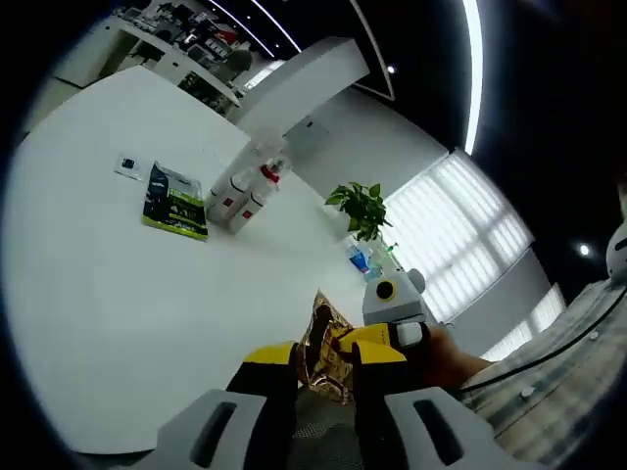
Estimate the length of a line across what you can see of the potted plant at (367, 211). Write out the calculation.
Actual size ~ 31.2 cm
Endpoints: (346, 186), (379, 226)
Apparent size = sqrt((379 - 346)**2 + (226 - 186)**2) = 52 px
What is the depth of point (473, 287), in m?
1.914
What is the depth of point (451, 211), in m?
2.175
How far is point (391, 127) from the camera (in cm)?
263.8
